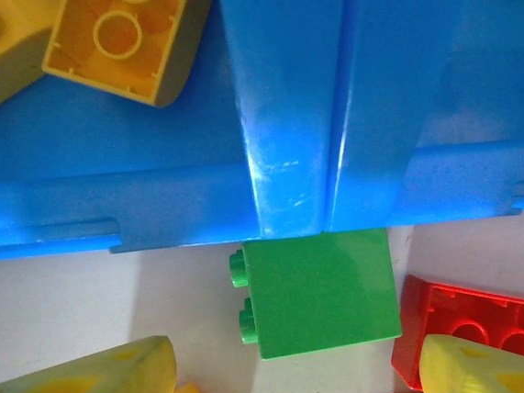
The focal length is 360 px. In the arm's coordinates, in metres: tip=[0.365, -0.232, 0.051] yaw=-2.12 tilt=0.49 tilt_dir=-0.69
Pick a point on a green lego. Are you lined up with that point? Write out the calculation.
Green lego: pixel (322, 289)
Spot straight below the gripper: (297, 352)
Offset right in the image ≈ 0.007 m
Offset up in the image ≈ 0.017 m
Image right, in the arm's axes = (cos(yaw), sin(yaw)) = (cos(-2.12), sin(-2.12)) = (-0.522, -0.853)
Image up, in the arm's axes = (-sin(yaw), cos(yaw)) = (0.853, -0.522)
Move = offset right × image right + offset up × image up = 0.007 × (-0.522, -0.853) + 0.017 × (0.853, -0.522) = (0.011, -0.015) m
Target = tip + move = (0.365, -0.232) + (0.011, -0.015) = (0.376, -0.247) m
Distance to move = √(0.011² + (-0.015)²) = 0.019 m
Lined up (within 0.02 m)? 0.019 < 0.02, so yes
